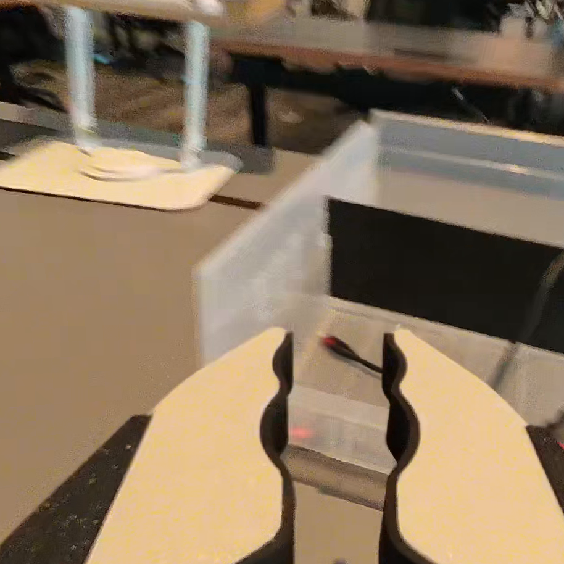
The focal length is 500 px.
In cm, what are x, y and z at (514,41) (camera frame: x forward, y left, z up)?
(191.6, -87.2, 86.0)

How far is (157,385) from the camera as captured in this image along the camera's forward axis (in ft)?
0.994

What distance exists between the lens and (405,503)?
0.235 ft

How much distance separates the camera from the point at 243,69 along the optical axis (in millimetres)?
1864

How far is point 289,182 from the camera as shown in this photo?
579 mm

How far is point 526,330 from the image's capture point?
0.309m

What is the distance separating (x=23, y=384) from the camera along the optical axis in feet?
1.008

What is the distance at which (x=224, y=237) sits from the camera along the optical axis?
1.532 ft

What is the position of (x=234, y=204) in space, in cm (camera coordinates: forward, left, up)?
(52.7, 4.3, 7.1)

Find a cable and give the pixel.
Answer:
(353, 358)

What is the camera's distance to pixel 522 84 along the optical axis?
1.459m
